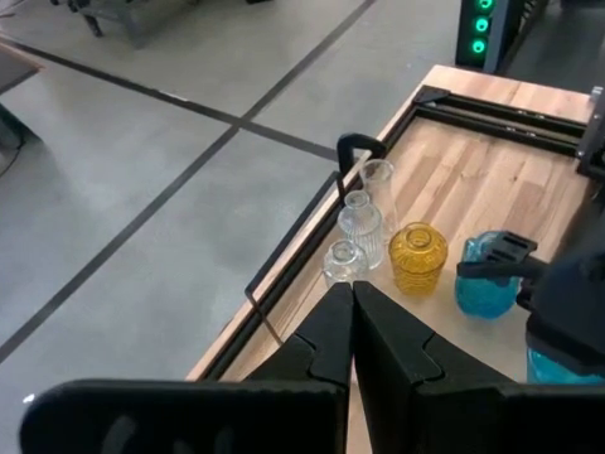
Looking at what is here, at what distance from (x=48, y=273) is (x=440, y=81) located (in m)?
1.884

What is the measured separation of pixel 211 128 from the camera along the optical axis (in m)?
2.410

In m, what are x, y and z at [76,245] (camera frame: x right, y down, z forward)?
(-1.091, 0.088, 1.999)

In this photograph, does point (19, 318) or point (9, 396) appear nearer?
point (9, 396)

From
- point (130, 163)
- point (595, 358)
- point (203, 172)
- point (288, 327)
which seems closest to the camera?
point (595, 358)

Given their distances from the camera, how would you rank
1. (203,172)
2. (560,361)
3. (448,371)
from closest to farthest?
(448,371) < (560,361) < (203,172)

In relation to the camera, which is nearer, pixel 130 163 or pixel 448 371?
pixel 448 371

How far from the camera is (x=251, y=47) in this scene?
2928mm

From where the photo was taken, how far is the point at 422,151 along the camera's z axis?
77.8 centimetres

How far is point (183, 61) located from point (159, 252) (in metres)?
1.718

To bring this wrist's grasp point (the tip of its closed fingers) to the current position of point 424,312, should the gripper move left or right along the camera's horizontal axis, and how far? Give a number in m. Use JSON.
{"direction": "right", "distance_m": 0.147}

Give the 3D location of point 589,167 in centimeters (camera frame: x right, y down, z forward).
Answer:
(16.5, -3.4, 22.7)

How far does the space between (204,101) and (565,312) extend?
2632 millimetres

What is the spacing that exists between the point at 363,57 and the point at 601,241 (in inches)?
104.52

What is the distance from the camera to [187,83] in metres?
2.762

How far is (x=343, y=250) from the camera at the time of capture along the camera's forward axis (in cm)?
50.5

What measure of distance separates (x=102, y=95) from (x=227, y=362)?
2.825 m

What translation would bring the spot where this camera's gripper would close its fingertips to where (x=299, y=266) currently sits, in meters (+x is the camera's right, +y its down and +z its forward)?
(-0.019, 0.044, 0.549)

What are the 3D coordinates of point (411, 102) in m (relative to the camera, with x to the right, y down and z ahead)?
(0.227, -0.258, 0.842)

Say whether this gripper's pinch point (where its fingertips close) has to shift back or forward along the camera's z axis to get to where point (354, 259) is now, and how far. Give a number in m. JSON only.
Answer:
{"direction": "forward", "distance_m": 0.389}

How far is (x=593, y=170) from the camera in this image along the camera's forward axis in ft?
0.740

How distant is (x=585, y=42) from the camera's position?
7.204 feet

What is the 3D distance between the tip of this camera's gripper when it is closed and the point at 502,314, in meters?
0.446

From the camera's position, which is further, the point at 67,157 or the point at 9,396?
the point at 67,157

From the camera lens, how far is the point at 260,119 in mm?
2378

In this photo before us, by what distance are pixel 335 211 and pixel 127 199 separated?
5.658 feet

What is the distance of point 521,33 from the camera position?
2.191 m
